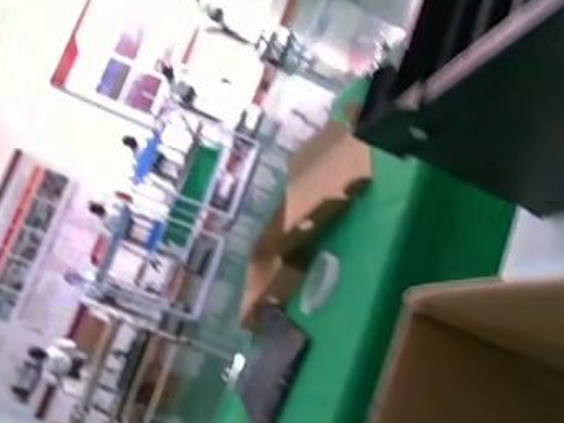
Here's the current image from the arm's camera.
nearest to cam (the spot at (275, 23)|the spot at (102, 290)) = spot at (102, 290)
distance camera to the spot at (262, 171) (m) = 6.8
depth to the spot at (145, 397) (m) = 6.6
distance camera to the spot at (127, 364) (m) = 6.5
